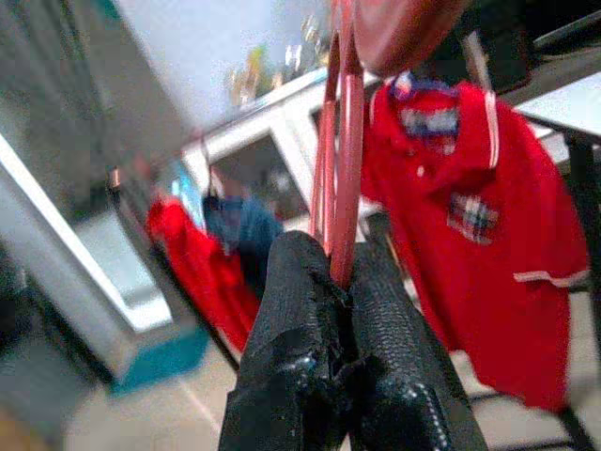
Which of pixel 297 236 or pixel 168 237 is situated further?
pixel 168 237

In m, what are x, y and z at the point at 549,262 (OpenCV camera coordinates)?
(0.351, 0.059, 0.534)

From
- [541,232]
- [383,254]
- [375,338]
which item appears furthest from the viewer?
[541,232]

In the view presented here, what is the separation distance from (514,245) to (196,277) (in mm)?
549

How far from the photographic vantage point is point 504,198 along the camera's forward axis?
0.54 metres

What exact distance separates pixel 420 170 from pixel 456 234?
0.13 metres

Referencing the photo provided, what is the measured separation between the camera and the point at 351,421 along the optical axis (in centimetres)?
6.1

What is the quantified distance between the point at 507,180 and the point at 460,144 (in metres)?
0.08

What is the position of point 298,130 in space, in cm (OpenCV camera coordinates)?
(-0.7, -24.8, 104.4)

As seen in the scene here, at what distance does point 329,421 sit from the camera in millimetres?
58

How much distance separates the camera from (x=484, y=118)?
510 mm

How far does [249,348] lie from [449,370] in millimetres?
34

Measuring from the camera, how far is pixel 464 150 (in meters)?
0.54

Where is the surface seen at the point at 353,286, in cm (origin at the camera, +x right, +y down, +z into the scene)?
(1.0, 1.3, 7.5)

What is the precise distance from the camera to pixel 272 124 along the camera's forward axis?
3.422ft

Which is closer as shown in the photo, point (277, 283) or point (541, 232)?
point (277, 283)

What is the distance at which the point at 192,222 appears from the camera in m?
0.64

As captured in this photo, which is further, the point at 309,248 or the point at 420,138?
the point at 420,138

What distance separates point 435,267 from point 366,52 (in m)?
0.70

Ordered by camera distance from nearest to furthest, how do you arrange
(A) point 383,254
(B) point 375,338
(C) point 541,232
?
(B) point 375,338, (A) point 383,254, (C) point 541,232

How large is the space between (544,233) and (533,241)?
0.078ft

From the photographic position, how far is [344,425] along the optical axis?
0.06m

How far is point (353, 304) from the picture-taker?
2.77 inches
